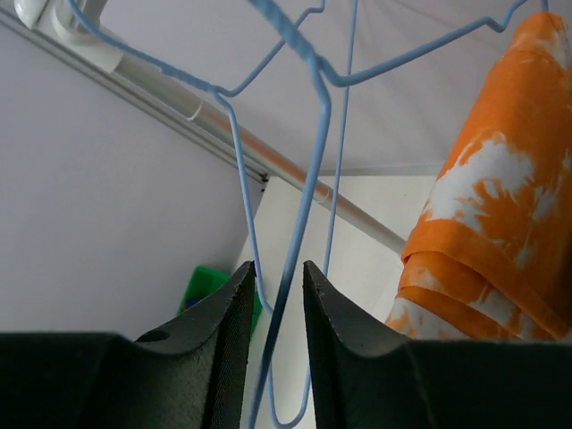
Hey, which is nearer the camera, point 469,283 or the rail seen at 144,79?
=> point 469,283
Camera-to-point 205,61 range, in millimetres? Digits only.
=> 559
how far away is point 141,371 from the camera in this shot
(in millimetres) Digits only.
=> 39
